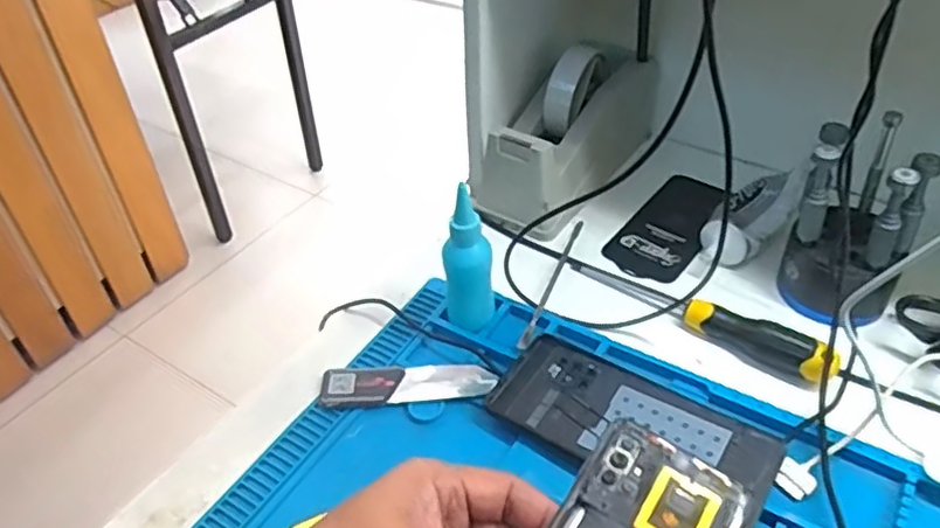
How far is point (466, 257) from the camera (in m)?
0.49
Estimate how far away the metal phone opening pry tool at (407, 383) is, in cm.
50.1
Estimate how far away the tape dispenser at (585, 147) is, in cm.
65.6
